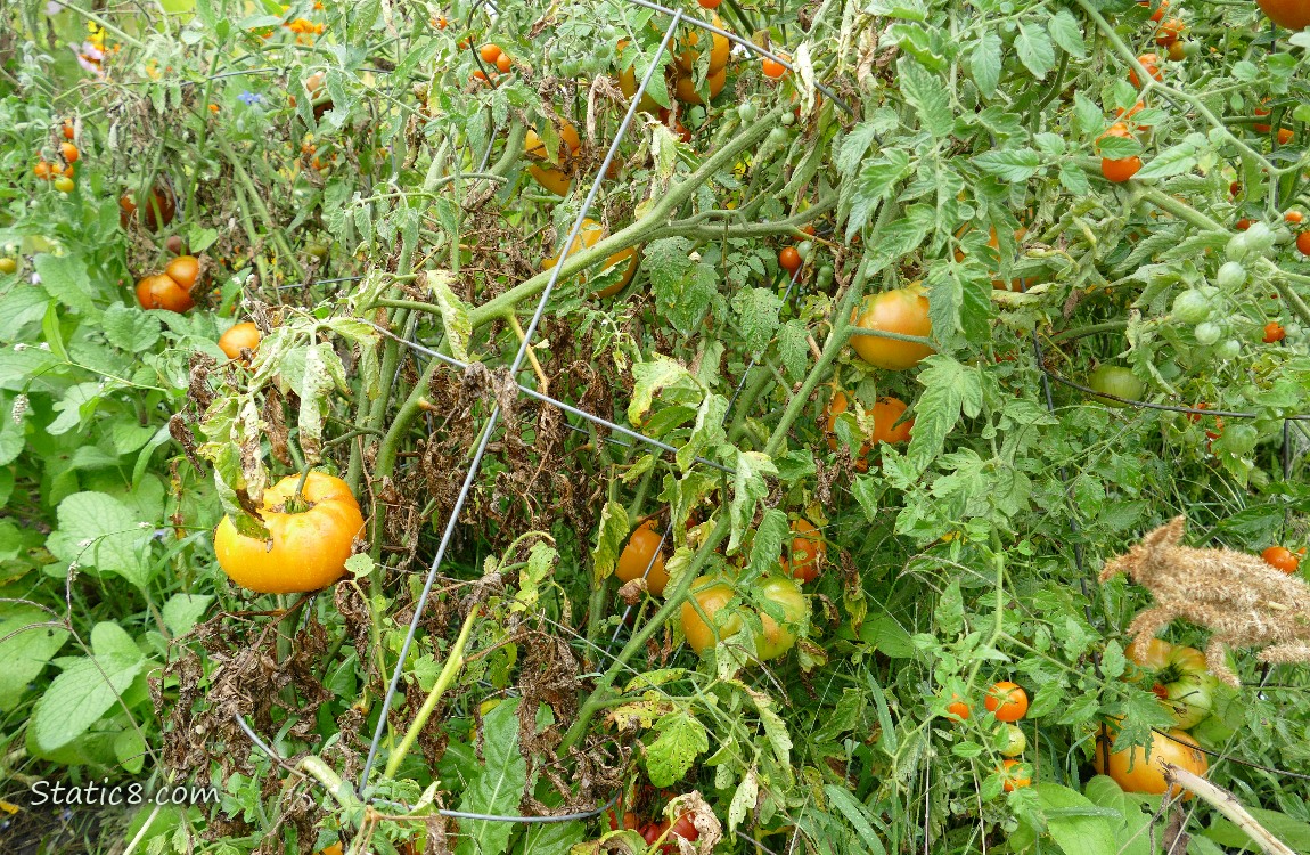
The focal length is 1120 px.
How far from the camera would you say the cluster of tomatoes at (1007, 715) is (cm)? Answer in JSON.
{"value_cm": 75.7}

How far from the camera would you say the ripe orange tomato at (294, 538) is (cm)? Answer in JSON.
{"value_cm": 75.9}

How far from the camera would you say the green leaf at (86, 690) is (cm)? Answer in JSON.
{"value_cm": 95.0}

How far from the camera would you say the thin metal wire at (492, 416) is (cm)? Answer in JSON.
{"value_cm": 69.5}

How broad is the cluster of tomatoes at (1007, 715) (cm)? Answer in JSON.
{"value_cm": 4.5}

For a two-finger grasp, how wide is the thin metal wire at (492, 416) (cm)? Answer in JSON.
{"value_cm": 0.3}

